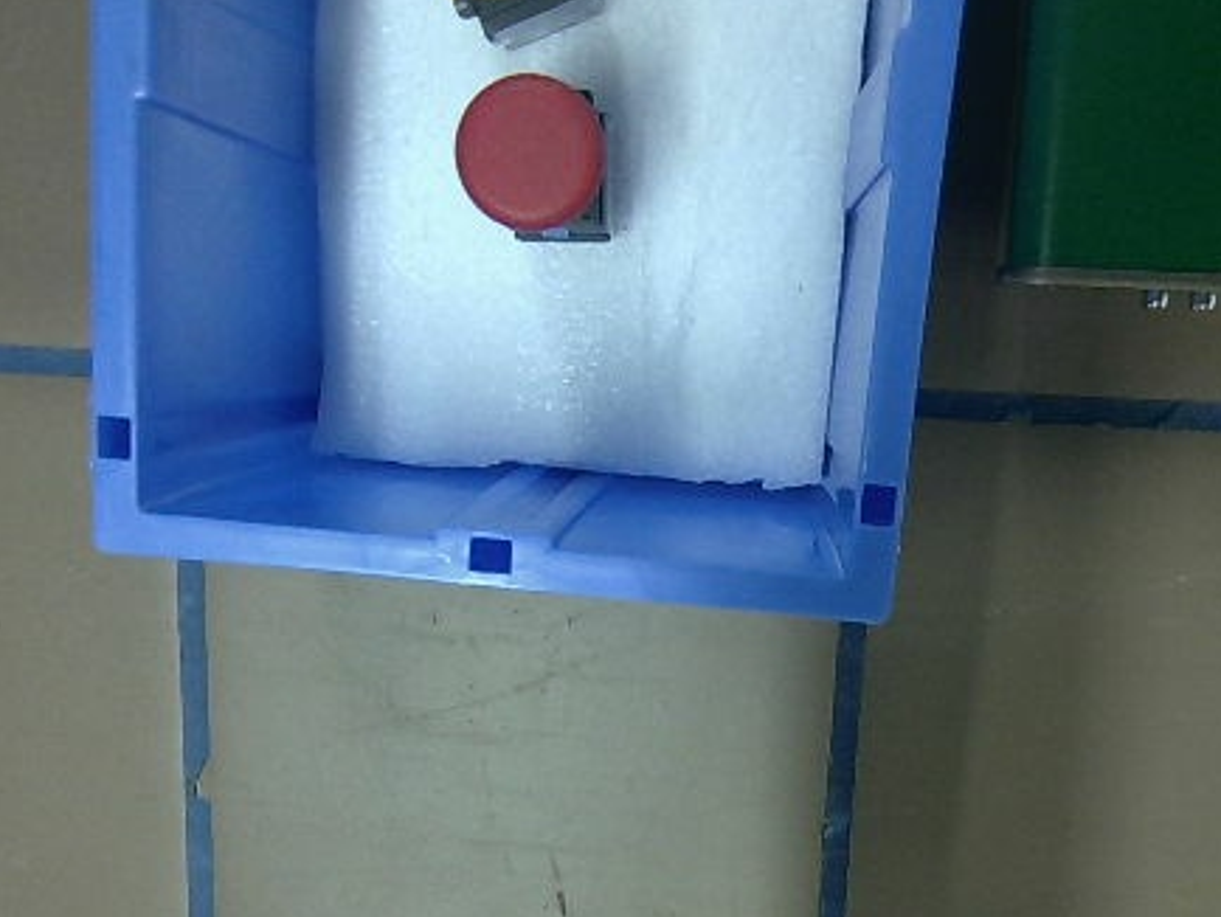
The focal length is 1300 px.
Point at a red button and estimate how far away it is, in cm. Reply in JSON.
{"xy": [533, 153], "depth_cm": 33.2}
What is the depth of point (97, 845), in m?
0.49
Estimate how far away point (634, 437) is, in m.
0.42
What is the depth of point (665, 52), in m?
0.40
